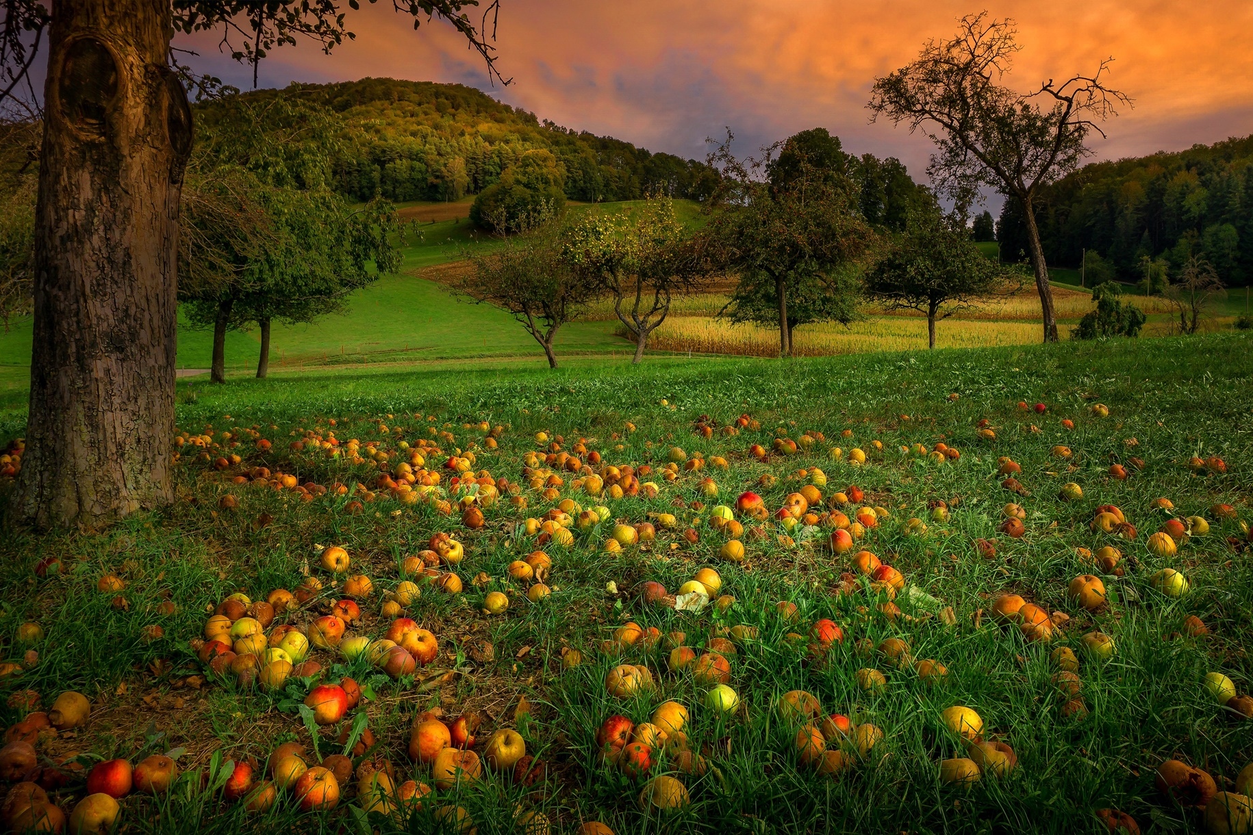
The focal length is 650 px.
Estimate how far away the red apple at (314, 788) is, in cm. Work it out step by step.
Opposite edges: (294, 788), (340, 788)
Physical size ≈ 12.3 cm
Size in the image = 340 − 294 = 46 px
Distance from the camera = focal length × physical size / size in the image = 650 × 12.3 / 46 = 173.8 cm
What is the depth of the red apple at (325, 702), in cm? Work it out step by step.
Opposite edges: (303, 702), (347, 702)
Physical size ≈ 14.3 cm
Size in the image = 347 − 303 = 44 px
Distance from the camera = focal length × physical size / size in the image = 650 × 14.3 / 44 = 211.2 cm
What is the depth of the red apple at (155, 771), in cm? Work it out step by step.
Opposite edges: (132, 773), (178, 773)
Physical size ≈ 12.4 cm
Size in the image = 178 − 132 = 46 px
Distance from the camera = focal length × physical size / size in the image = 650 × 12.4 / 46 = 175.2 cm
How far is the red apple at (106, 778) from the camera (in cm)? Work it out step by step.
Opposite edges: (87, 778), (132, 778)
Physical size ≈ 12.0 cm
Size in the image = 132 − 87 = 45 px
Distance from the camera = focal length × physical size / size in the image = 650 × 12.0 / 45 = 173.3 cm
